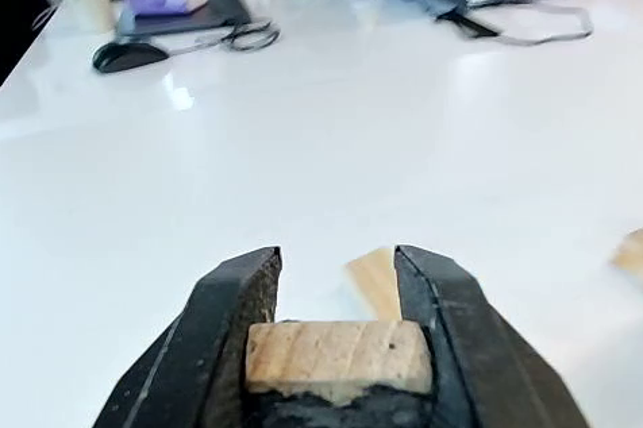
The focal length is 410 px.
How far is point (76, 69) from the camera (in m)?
0.597
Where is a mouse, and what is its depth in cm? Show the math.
Position in the image: (119, 56)
Edges: (92, 62), (156, 46)
Apparent span = sqrt((156 - 92)^2 + (62 - 46)^2) = 66 px
Physical span ≈ 8.8 cm
Distance from the camera = focal length * physical span / apparent span = 410 * 8.8 / 66 = 54.7 cm
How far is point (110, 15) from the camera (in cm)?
72.4
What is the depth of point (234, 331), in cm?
6.7
